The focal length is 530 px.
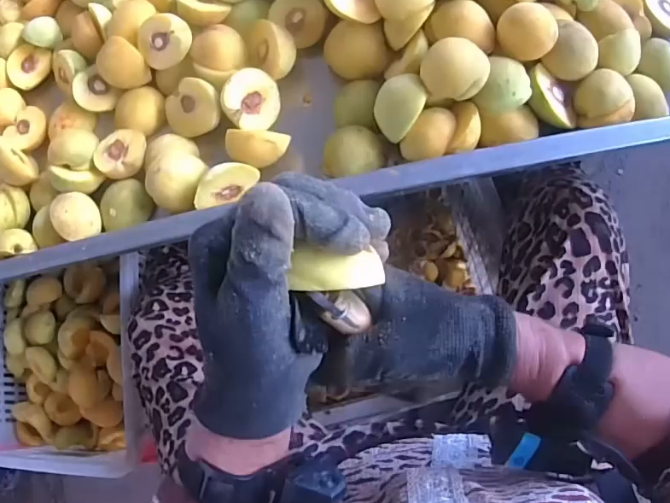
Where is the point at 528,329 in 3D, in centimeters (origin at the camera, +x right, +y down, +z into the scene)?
(11.8, 4.5, 29.7)

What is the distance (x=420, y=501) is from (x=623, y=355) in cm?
15.5

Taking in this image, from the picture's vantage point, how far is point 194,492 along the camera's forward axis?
28.6 cm

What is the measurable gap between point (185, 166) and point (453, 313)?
1.017 ft

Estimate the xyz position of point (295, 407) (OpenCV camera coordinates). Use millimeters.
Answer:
(-21, 90, 294)

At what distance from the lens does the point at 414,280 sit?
0.31m

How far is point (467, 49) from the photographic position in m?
0.42

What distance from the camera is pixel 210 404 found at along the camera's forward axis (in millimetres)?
270

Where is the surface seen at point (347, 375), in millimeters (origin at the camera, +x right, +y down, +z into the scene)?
(9, 71, 297)

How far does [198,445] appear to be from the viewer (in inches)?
11.21

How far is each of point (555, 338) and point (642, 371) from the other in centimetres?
6.3

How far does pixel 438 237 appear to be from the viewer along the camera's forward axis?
84.6 centimetres

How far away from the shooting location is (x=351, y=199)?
10.33 inches

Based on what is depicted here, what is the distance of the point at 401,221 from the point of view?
88.5cm

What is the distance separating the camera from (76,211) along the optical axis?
1.619ft

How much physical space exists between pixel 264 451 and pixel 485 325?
14.9 centimetres
